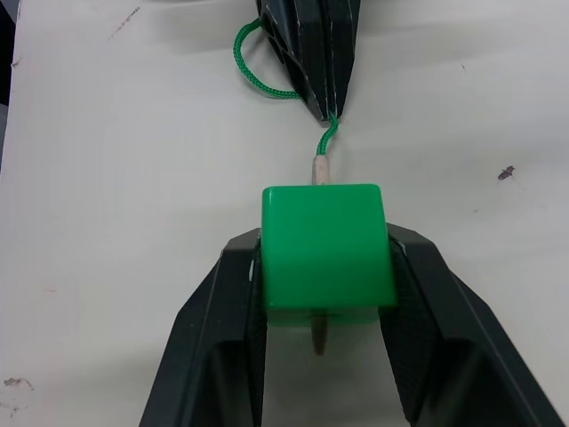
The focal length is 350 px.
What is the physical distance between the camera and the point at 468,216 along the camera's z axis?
4.32 inches

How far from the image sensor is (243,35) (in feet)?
0.454

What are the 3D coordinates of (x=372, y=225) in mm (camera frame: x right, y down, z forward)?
(19, 3, 76)

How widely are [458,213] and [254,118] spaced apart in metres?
0.077

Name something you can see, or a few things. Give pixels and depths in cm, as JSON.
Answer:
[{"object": "dark green block", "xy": [326, 253], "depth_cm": 7.4}]

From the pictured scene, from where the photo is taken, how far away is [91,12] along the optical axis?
154mm

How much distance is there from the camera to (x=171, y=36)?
14.6 cm

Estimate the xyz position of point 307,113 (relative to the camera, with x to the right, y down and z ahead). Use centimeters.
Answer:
(0.8, -3.6, 12.9)

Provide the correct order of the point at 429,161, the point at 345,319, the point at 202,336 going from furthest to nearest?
the point at 429,161
the point at 345,319
the point at 202,336

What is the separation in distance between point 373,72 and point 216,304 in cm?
10.7

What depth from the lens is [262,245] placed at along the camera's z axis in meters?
0.076

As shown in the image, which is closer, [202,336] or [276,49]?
[202,336]

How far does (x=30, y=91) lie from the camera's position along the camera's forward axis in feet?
0.452

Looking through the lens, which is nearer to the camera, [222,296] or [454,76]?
[222,296]

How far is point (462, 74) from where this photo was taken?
0.437ft

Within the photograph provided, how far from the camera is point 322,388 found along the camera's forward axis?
7.9 centimetres

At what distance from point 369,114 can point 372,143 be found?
0.040 feet

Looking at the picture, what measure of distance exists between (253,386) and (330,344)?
2.7cm
